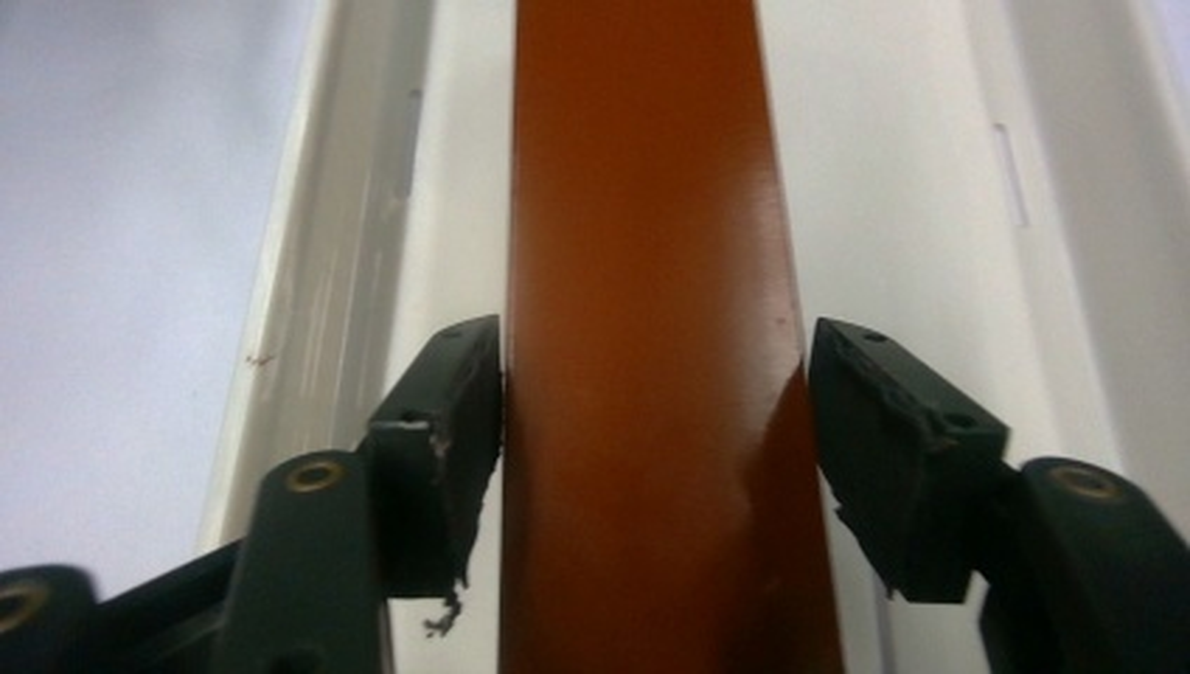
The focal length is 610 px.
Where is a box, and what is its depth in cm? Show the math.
Pixel: (646, 169)
Opposite edges: (509, 336), (801, 336)
Span in pixels = 801 - 509 = 292 px
Actual span: about 4.1 cm
Distance from the camera = focal length * actual span / span in pixels = 610 * 4.1 / 292 = 8.6 cm
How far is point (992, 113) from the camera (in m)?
0.185
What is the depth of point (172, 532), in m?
0.138
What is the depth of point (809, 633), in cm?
7.4
